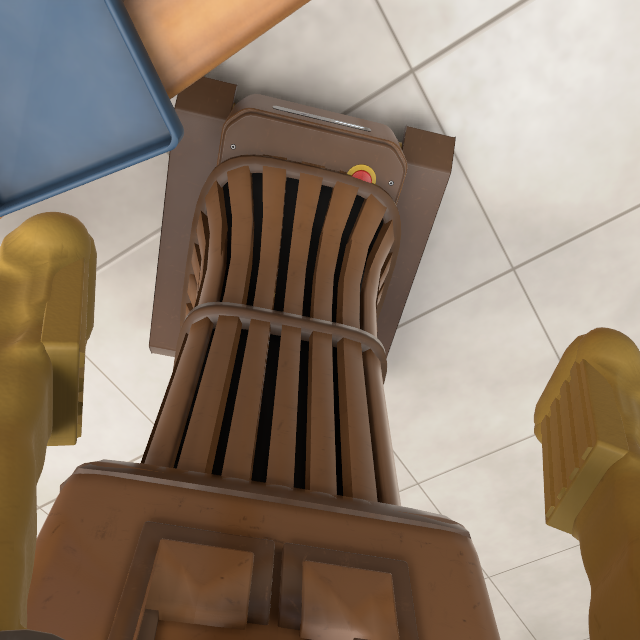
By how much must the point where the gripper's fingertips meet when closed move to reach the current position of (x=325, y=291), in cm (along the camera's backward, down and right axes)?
(-67.8, -3.9, 0.5)

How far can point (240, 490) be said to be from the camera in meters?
0.472

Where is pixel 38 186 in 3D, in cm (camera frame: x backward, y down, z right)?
(-41.6, -9.1, -19.1)

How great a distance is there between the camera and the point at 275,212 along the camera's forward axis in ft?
2.970

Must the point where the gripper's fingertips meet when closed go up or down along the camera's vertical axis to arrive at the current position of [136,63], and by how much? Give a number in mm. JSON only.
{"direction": "up", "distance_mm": 151}

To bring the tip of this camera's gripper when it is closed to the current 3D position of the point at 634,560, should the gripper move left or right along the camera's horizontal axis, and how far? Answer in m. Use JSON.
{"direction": "right", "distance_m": 0.042}

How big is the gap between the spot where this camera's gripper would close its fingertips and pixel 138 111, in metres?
0.311

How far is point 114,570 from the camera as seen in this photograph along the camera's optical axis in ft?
1.294

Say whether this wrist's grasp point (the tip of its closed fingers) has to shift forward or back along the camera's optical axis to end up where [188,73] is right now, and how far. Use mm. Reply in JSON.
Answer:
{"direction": "forward", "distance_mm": 246}

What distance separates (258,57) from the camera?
3.428 feet

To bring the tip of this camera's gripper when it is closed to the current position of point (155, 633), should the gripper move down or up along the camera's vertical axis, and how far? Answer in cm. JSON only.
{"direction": "down", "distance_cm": 18.6}

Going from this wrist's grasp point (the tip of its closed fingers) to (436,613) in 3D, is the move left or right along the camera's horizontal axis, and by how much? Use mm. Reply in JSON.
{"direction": "right", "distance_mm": 78}

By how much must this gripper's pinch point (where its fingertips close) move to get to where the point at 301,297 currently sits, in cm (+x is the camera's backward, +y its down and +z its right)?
(-65.3, -3.0, -2.7)

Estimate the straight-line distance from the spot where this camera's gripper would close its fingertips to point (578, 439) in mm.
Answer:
54

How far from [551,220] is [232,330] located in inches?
30.58

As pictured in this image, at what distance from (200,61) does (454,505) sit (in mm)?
1470

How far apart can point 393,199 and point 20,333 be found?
913 mm

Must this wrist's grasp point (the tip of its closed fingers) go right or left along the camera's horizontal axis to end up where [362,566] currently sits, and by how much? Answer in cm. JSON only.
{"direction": "right", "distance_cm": 2.7}

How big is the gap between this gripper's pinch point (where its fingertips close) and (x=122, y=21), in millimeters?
294

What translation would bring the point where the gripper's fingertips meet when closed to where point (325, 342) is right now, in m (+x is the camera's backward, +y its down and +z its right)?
(-0.581, 0.025, 0.004)
